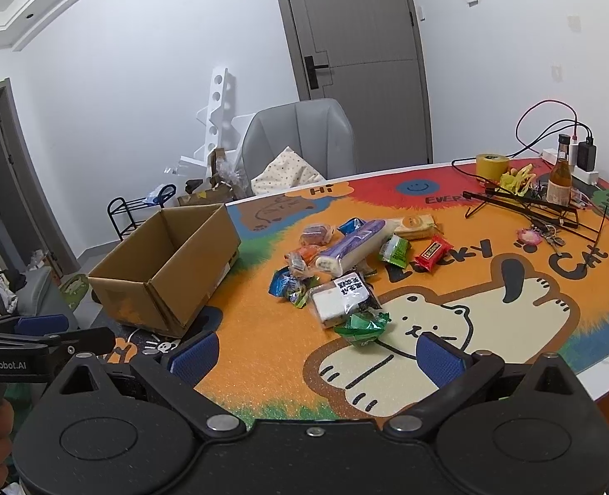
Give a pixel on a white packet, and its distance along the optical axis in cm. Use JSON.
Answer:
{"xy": [341, 302], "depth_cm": 35.4}

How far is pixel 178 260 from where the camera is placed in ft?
1.249

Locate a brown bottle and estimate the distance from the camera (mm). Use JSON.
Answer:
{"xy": [560, 178], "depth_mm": 427}

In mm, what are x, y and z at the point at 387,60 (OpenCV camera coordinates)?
(544, -1266, 1782)

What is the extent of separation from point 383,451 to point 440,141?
215.5 centimetres

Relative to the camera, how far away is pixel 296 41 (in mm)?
1733

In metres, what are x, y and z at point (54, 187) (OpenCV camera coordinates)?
(-2.366, -0.587, 2.209)

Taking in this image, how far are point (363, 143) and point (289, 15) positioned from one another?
1.057 m

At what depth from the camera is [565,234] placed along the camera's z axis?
0.389m

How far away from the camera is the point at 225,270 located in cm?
48.9

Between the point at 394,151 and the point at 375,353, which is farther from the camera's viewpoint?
the point at 394,151

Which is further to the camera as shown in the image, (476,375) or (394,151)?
(394,151)

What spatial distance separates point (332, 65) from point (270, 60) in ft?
1.348

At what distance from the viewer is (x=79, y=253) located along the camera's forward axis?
253.4 centimetres

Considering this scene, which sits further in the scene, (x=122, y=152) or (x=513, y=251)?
(x=122, y=152)

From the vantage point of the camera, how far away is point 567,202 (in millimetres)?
433

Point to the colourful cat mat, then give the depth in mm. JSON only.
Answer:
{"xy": [494, 316], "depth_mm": 306}

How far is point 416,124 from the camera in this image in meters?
2.007

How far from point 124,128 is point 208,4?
3.659 ft

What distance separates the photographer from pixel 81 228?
2477 millimetres

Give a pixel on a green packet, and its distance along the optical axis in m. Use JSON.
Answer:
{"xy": [362, 327], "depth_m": 0.297}
